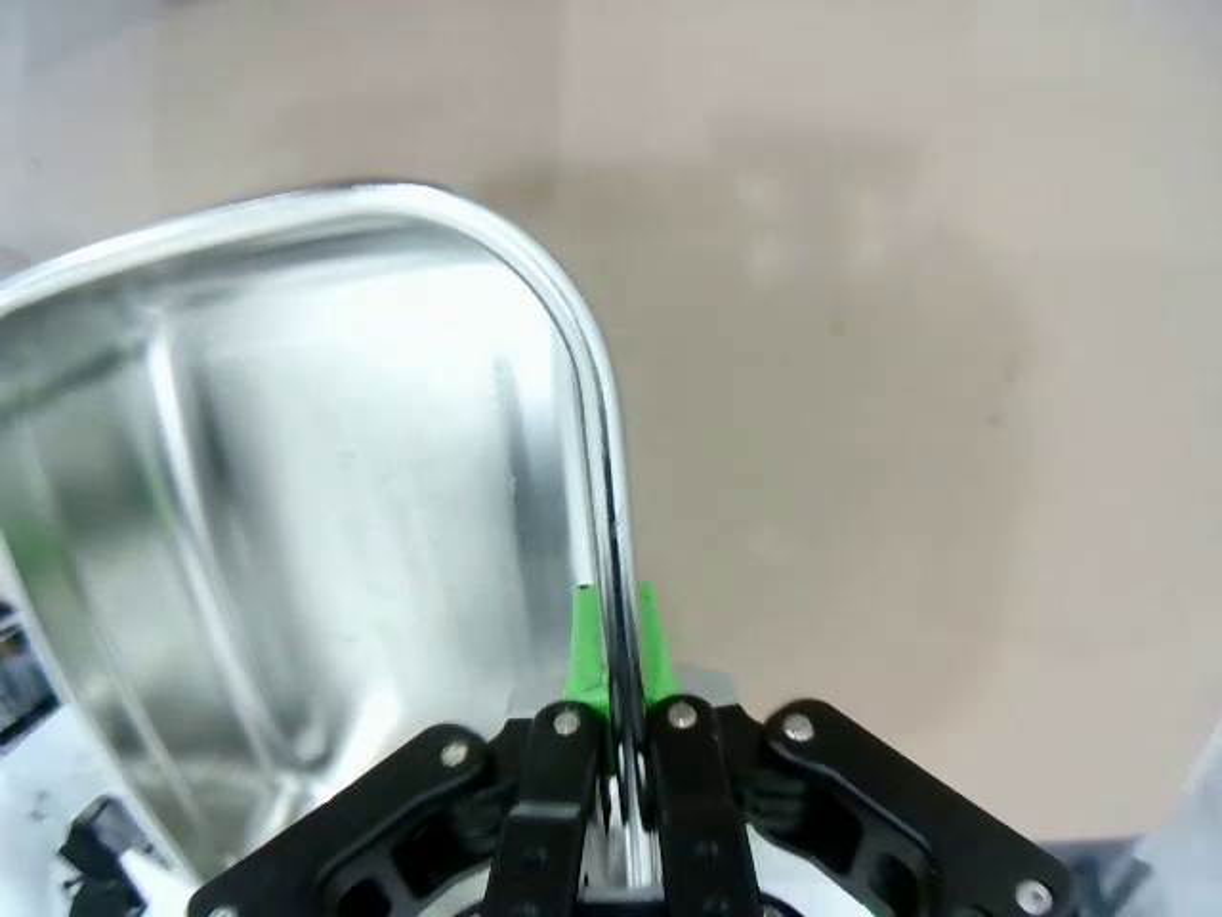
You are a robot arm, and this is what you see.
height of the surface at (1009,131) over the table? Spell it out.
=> Zero centimetres
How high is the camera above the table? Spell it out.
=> Twenty-nine centimetres
